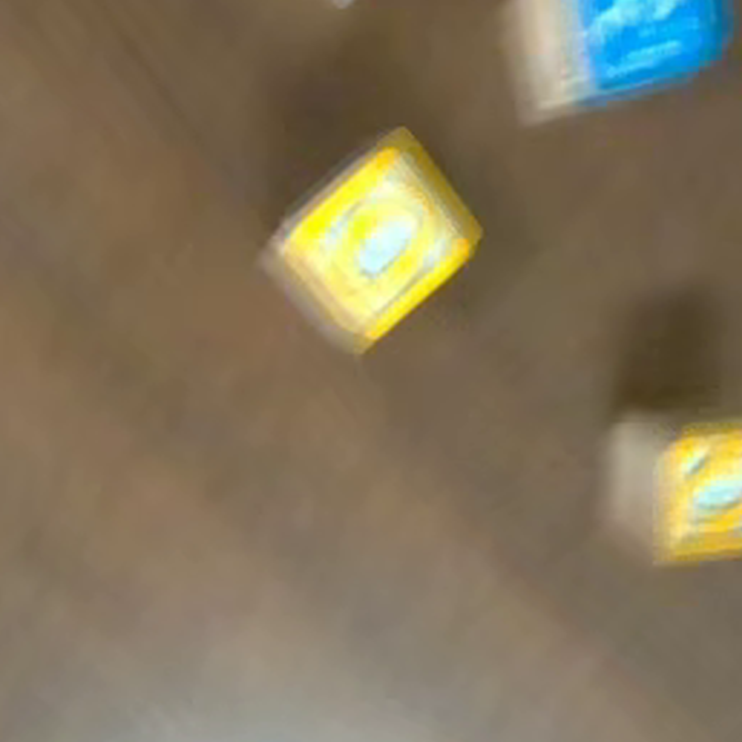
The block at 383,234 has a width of 0.032 m.
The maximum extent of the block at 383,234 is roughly 0.047 m.
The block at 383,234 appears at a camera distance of 0.203 m.
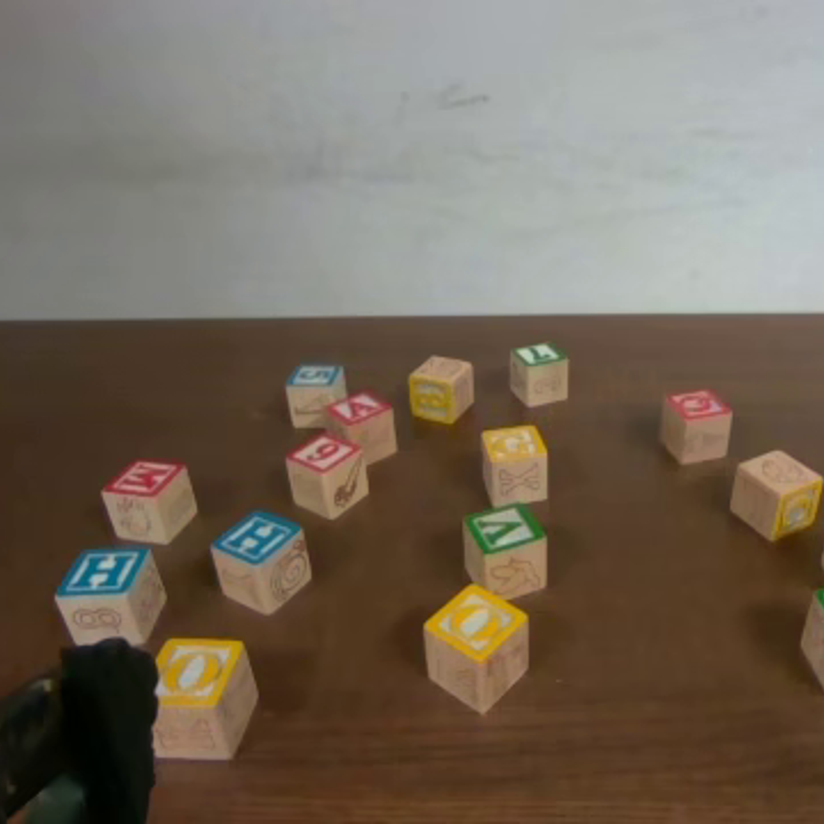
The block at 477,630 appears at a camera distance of 0.288 m.
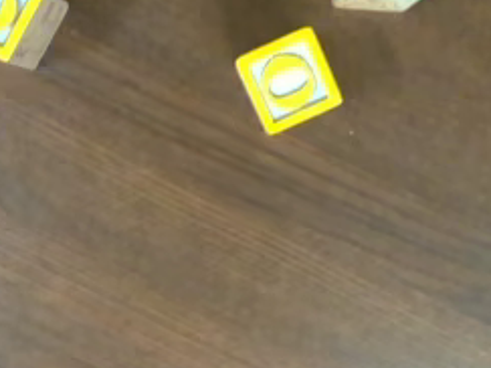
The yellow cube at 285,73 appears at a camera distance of 0.238 m.
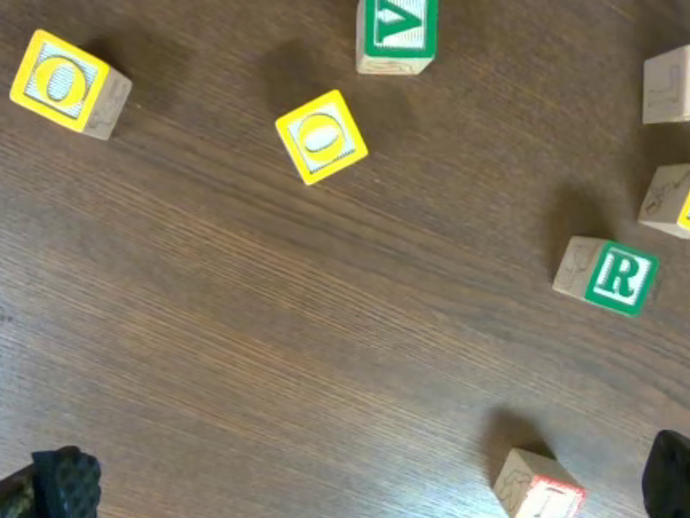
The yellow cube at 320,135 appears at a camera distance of 0.221 m.
